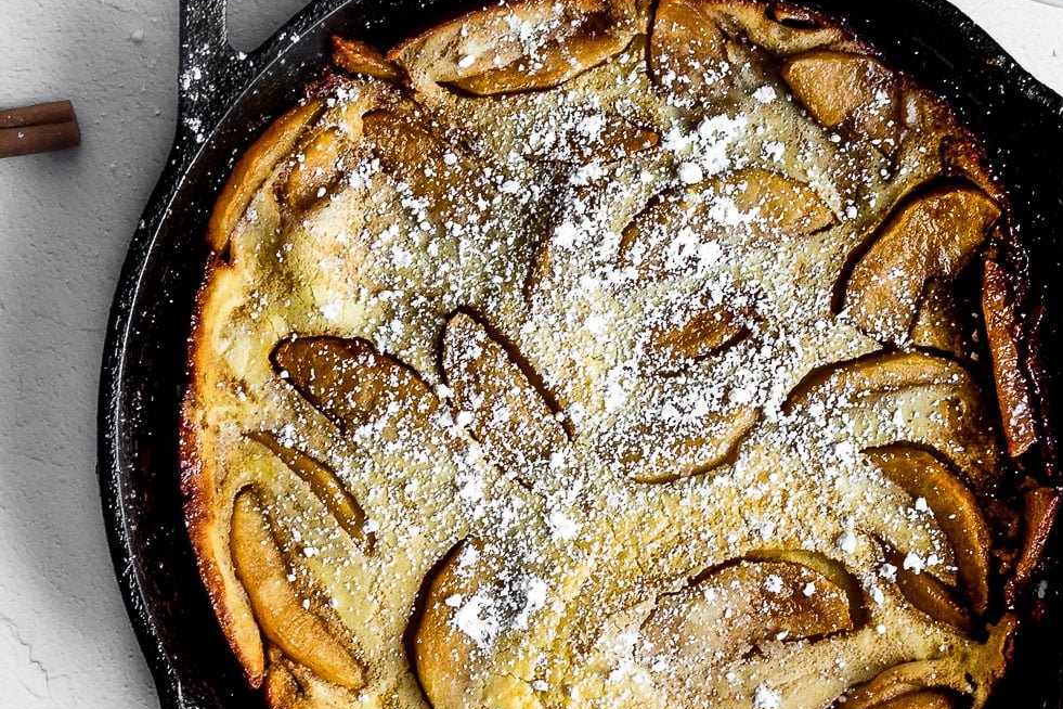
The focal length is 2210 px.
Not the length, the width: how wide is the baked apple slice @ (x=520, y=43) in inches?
Around 0.9 inches, I'd say.
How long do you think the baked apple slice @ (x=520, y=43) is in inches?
Roughly 2.3 inches at its longest.
